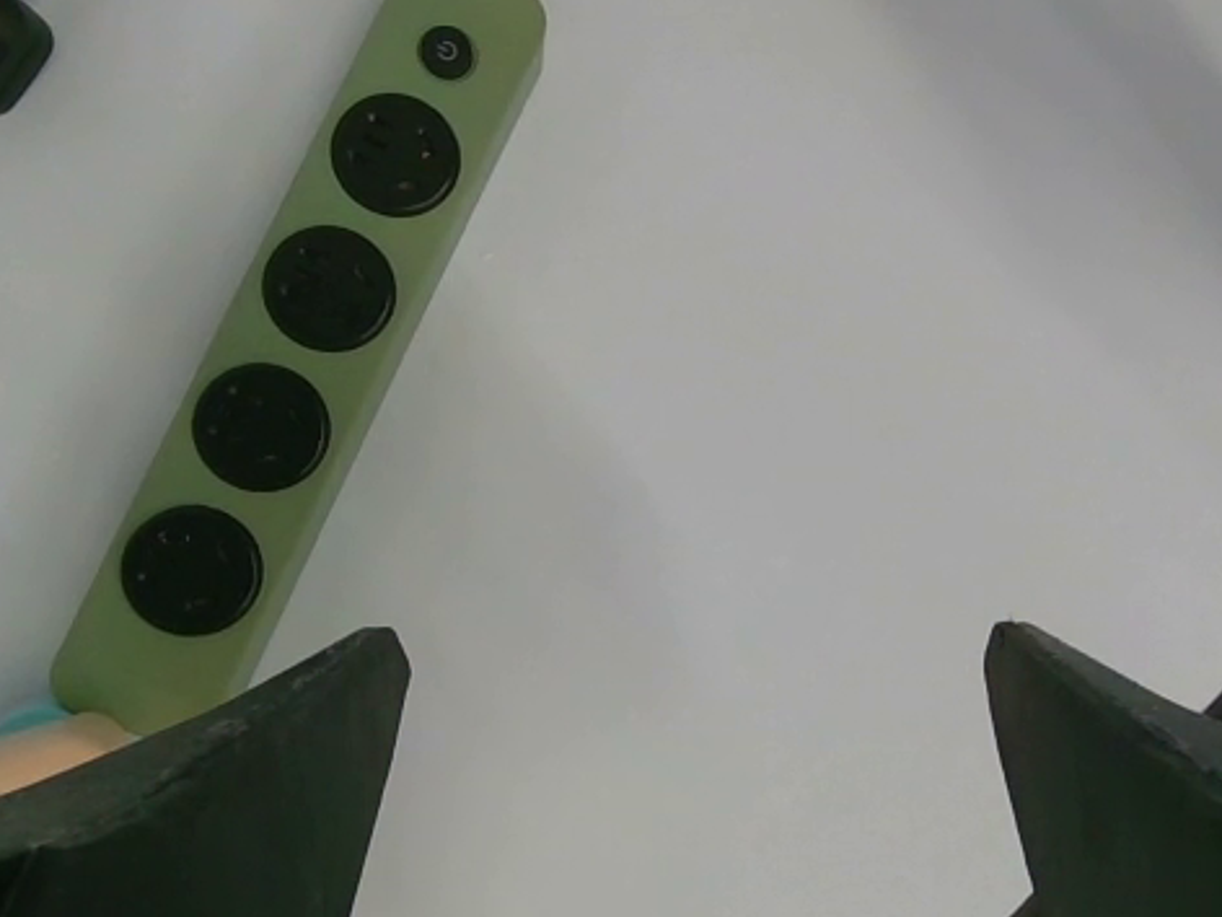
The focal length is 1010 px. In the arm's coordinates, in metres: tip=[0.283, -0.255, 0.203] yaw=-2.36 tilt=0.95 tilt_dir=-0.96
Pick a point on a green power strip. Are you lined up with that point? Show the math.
Green power strip: at (203, 568)
Going straight down, the gripper lands at: (564, 615)
Error right in the image ≈ -0.105 m
Error up in the image ≈ 0.016 m
Image right, in the arm's axes = (cos(yaw), sin(yaw)) = (cos(-2.36), sin(-2.36)) = (-0.710, -0.704)
Image up, in the arm's axes = (-sin(yaw), cos(yaw)) = (0.704, -0.710)
Move = error right × image right + error up × image up = -0.105 × (-0.710, -0.704) + 0.016 × (0.704, -0.710) = (0.086, 0.063) m
New position = tip + move = (0.283, -0.255) + (0.086, 0.063) = (0.369, -0.192) m
Distance to move = √(0.086² + 0.063²) = 0.107 m
Lined up (within 0.02 m)? 0.107 ≥ 0.02, so no
